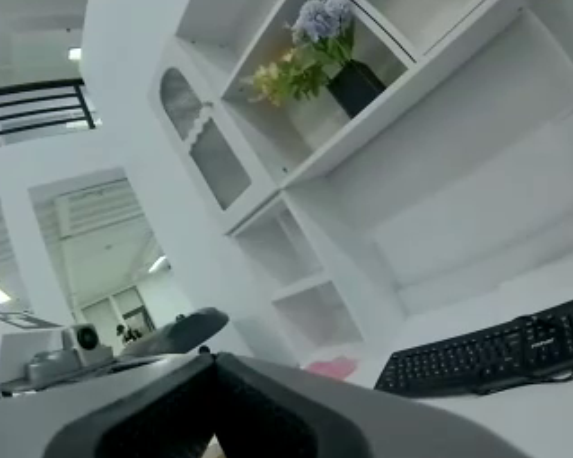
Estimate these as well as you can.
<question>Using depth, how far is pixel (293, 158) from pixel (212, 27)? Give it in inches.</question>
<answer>21.1 inches</answer>
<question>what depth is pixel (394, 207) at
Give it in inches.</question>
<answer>30.5 inches</answer>
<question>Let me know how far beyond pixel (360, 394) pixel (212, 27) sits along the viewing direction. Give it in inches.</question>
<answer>27.0 inches</answer>
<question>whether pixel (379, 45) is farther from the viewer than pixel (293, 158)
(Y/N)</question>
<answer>N</answer>
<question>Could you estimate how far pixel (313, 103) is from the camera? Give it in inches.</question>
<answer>30.9 inches</answer>
